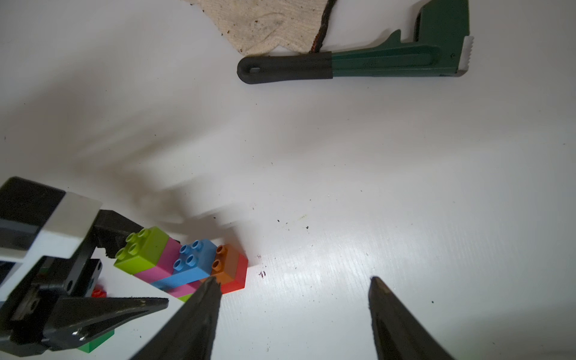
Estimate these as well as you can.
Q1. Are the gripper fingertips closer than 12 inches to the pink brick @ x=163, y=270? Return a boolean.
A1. True

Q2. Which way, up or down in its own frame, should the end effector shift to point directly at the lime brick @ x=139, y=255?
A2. Down

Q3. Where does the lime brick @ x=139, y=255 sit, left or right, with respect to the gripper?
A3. Left

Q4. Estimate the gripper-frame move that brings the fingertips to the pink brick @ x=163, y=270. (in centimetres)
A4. Left by 12.7 centimetres, then down by 7.7 centimetres, then forward by 7.5 centimetres

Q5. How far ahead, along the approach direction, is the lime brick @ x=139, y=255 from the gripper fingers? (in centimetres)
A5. Around 7.2 centimetres

